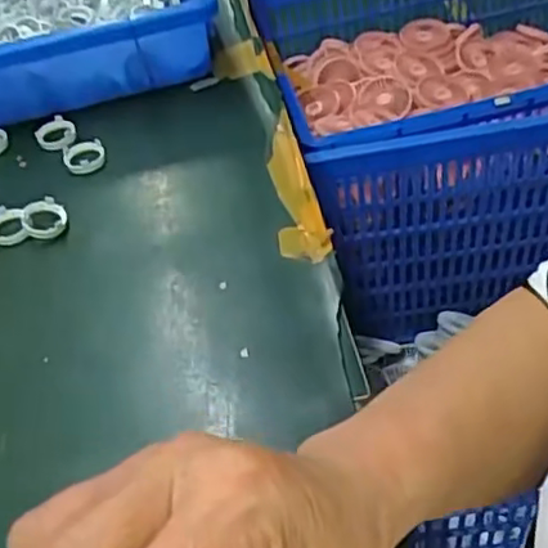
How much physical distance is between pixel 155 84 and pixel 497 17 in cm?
120.1

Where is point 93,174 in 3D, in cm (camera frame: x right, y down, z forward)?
(-12.0, -6.6, 51.1)

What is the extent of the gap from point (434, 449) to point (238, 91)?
0.363 meters

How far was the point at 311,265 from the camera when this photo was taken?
1.428 feet

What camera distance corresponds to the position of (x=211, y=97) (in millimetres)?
565

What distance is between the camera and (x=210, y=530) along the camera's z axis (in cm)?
17.3

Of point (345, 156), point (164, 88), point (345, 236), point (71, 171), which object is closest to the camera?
point (71, 171)

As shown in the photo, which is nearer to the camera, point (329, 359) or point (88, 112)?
point (329, 359)

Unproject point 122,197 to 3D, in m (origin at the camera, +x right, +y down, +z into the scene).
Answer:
(-0.098, -0.049, 0.498)

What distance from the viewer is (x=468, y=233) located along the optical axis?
115.2cm

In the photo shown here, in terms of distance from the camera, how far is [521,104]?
1.090 metres

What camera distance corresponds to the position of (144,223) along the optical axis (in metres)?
0.475

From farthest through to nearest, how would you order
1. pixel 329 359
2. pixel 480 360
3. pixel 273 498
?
1. pixel 329 359
2. pixel 480 360
3. pixel 273 498

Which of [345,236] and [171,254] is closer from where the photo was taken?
[171,254]

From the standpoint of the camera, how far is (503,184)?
1105mm

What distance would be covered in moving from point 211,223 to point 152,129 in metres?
0.112

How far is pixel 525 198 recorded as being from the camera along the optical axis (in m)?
1.121

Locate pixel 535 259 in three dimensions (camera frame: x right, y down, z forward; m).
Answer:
(0.404, -0.022, 1.187)

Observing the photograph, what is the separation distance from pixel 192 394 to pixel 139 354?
0.142ft

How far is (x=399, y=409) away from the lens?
0.910ft

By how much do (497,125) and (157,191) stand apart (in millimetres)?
706

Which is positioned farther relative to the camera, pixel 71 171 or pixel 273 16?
pixel 273 16

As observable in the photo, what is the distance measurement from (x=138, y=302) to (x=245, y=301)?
62 mm
